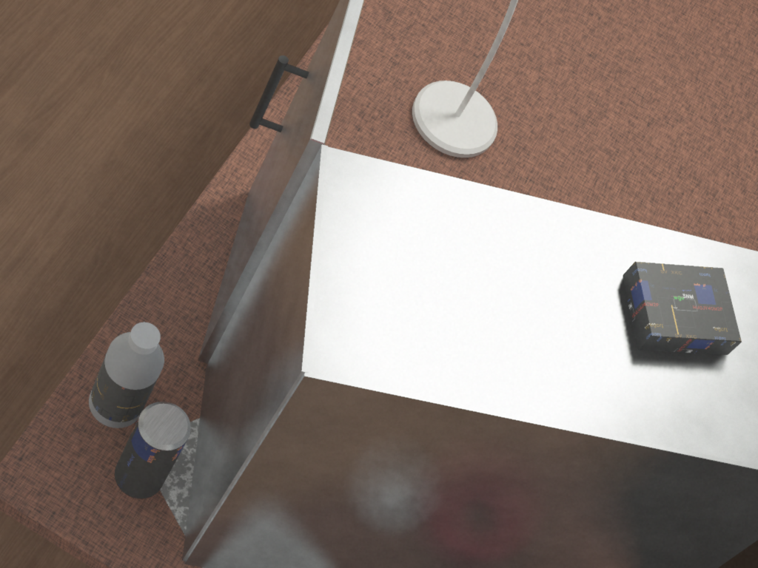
Quick check: how far is the box @ (681,308) from the can @ (152,450)?
A: 0.1 meters
B: 0.2 meters
C: 0.5 meters
-> C
Of the two, the box @ (681,308) and the spot at (38,351), which one is farther back?
A: the spot at (38,351)
B: the box @ (681,308)
-> A
How far would I have to move to get from the spot at (421,468) to the bottle @ (127,376) in a straight line?
A: 0.5 meters
B: 0.2 meters
C: 0.8 meters
D: 0.4 meters
-> D
